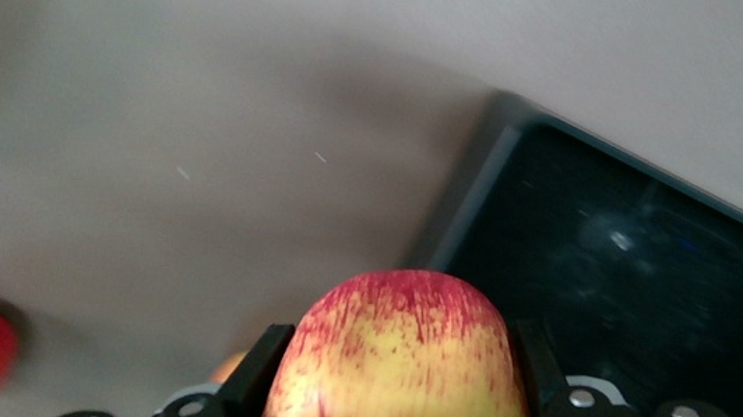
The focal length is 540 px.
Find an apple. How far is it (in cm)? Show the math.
Location: (397, 378)
Edges: (278, 370), (516, 370)
Span in pixels = 516 - 278 = 238 px
Actual span ≈ 5.3 cm
Distance = focal length · actual span / span in pixels = 540 · 5.3 / 238 = 12.0 cm
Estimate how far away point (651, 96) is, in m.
0.35
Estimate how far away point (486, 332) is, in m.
0.13
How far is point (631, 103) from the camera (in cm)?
34.6
